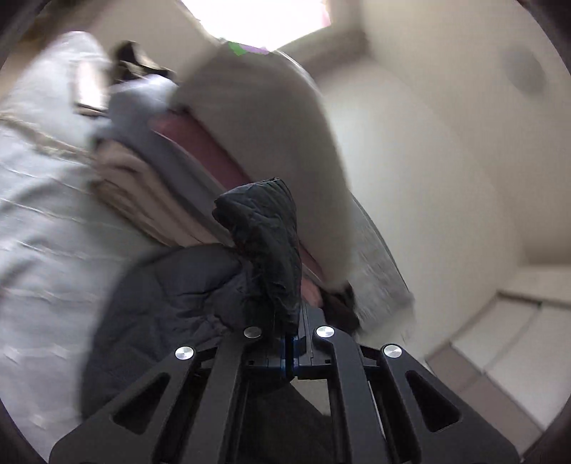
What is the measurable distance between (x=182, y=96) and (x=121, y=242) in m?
0.285

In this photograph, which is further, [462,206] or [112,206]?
[462,206]

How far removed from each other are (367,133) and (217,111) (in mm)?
2124

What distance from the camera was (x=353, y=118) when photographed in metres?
2.088

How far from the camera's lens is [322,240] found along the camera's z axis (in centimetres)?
66.8

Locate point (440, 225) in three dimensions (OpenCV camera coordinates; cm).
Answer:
(150.4, -8.2, 170.1)

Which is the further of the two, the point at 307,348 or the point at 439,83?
the point at 439,83

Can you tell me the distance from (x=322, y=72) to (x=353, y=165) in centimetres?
152.4

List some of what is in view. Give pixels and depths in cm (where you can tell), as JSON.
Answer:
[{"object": "bed", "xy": [39, 221]}, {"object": "black jacket", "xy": [260, 242], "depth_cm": 8.9}]

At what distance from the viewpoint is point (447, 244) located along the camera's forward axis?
165.7cm

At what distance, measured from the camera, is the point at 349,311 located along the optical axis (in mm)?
1224

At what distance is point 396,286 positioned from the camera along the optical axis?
167.6 centimetres

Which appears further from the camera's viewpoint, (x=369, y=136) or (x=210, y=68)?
(x=369, y=136)

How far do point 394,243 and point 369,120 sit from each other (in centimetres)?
134.3

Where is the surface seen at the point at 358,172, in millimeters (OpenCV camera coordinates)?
(741, -596, 1978)

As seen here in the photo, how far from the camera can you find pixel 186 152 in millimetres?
380

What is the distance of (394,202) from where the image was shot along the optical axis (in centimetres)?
185.2

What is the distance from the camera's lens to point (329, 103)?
7.259ft
